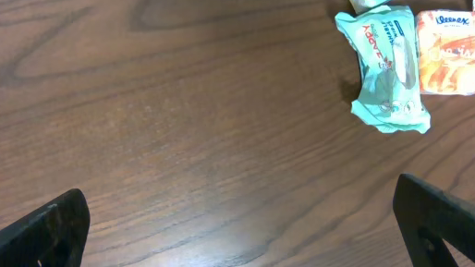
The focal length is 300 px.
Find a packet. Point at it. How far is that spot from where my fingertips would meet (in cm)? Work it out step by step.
Where the fingertips would meet: at (232, 209), depth ≈ 9.5 cm
Packet: at (388, 108), depth ≈ 24.9 cm
Forward = object depth - fingertip depth = 24.9 - 9.5 = 15.4 cm
Right of the fingertips ≈ 13.0 cm
Down from the fingertips ≈ -2.7 cm
Distance = √(forward² + right² + down²) = √(15.4² + 13.0² + (-2.7)²) = 20.3 cm
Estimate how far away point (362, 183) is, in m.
0.277
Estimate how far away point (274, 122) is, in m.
0.283
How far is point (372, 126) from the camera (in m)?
0.283
